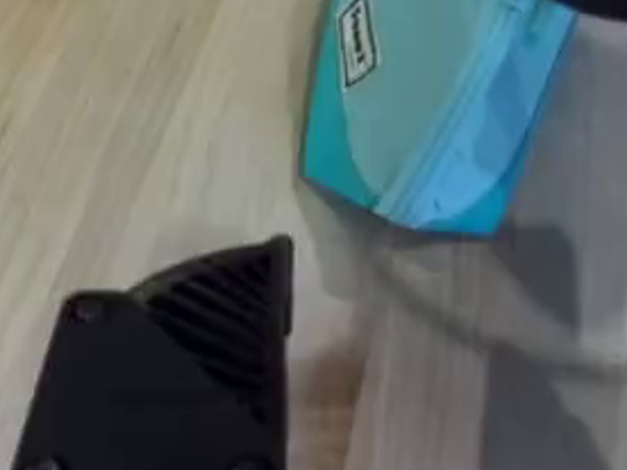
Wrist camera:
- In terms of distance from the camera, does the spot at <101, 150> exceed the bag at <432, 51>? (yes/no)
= Yes.
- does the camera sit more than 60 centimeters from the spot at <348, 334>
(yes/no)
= No.
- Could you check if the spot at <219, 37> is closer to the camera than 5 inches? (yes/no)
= No.
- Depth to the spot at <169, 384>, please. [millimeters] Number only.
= 124
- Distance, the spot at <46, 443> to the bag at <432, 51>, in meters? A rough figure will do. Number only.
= 0.18
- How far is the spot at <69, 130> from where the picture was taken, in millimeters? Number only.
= 290
